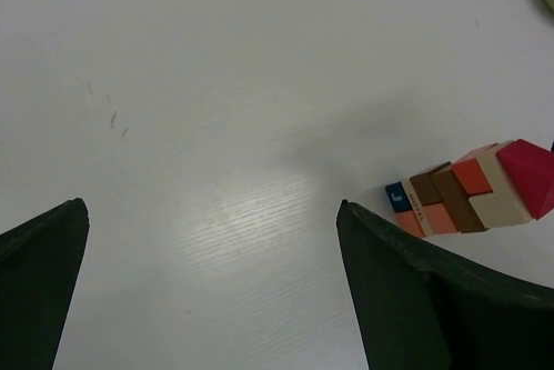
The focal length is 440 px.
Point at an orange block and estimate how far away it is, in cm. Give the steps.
Position in the image: (440, 218)
Opposite edges: (432, 205), (446, 232)
Apparent size = √((446 - 432)² + (232 - 205)²) = 30 px
Actual size ≈ 2.9 cm
Depth = focal length × actual size / apparent size = 440 × 2.9 / 30 = 42.5 cm
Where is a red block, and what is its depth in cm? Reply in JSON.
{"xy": [541, 173], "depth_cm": 30.8}
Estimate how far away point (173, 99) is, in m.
0.445
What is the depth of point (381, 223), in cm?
11.9
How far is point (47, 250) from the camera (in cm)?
11.7
